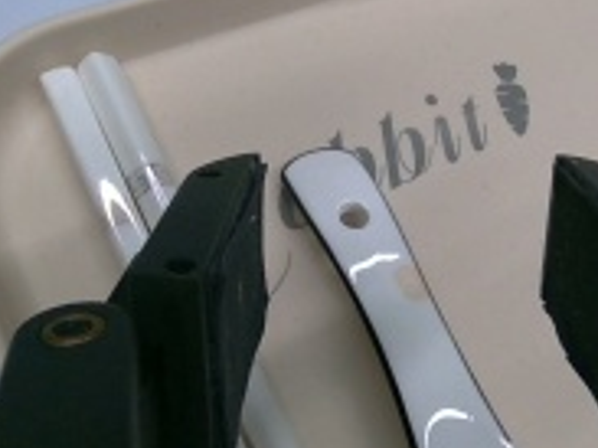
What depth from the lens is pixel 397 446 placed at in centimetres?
13.5

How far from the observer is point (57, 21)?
5.62 inches

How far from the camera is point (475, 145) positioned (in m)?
0.162

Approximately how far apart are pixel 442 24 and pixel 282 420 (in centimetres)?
10.2

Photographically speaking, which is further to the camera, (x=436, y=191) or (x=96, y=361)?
(x=436, y=191)

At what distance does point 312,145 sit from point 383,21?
0.040 metres

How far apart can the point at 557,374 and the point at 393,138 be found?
6.2 cm

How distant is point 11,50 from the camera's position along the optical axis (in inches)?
5.48

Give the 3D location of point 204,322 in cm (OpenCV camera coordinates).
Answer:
(-1.0, 1.0, 7.6)

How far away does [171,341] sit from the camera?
0.254 feet

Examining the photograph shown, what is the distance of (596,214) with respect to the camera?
86 millimetres

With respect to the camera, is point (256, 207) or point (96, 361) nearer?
point (96, 361)

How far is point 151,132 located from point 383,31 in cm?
6.1

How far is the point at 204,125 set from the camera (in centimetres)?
15.2

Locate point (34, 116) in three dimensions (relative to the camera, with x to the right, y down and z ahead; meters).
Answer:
(-0.052, -0.022, 0.146)

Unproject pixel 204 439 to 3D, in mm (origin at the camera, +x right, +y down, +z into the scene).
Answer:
(-10, 24, 81)

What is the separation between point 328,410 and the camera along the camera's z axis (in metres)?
0.135

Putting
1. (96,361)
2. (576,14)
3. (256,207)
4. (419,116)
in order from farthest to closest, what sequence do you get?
(576,14) > (419,116) > (256,207) > (96,361)

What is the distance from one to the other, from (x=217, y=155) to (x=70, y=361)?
0.281 feet

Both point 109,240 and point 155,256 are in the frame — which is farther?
point 109,240

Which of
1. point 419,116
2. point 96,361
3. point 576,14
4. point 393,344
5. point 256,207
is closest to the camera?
point 96,361

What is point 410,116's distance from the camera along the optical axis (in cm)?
16.2

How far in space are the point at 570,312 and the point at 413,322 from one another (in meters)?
0.050
